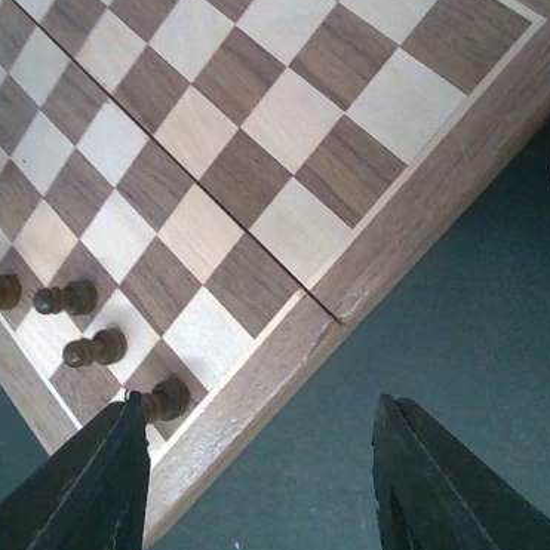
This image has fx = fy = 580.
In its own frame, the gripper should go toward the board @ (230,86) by 11 mm left and 22 mm up.
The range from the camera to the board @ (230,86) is 233 mm.
